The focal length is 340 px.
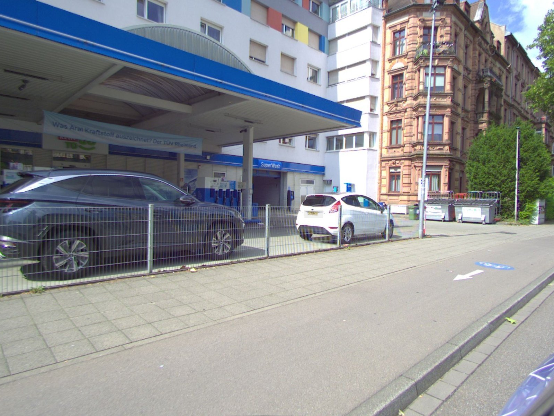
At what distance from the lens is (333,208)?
962cm

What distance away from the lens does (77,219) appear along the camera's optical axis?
499 cm

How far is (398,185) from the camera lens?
28324mm

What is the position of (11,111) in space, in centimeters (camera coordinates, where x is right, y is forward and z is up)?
(-1083, 1358, 379)

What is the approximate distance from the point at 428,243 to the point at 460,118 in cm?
2275

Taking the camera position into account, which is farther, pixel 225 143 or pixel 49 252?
pixel 225 143

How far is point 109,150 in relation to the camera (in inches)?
714

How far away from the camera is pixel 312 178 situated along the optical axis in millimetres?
30336

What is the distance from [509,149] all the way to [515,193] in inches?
104

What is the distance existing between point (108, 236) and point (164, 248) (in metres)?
0.99

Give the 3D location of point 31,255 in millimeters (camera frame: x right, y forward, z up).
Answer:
(-3402, 4646, -631)

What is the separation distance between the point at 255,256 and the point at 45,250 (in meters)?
3.68

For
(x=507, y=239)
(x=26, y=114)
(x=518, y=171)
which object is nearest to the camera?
(x=507, y=239)

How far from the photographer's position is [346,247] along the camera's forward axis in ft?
28.7

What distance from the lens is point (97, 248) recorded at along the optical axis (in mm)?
5419

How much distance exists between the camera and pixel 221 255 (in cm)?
673

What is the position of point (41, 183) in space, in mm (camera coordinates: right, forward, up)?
(-3406, 4845, 344)

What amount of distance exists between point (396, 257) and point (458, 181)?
24.8 metres

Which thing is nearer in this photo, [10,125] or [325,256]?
[325,256]

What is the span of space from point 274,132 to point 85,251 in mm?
13560

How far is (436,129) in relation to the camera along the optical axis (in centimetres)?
2615

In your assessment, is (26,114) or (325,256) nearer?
(325,256)

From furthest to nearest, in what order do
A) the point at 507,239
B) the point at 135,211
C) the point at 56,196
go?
the point at 507,239 → the point at 135,211 → the point at 56,196
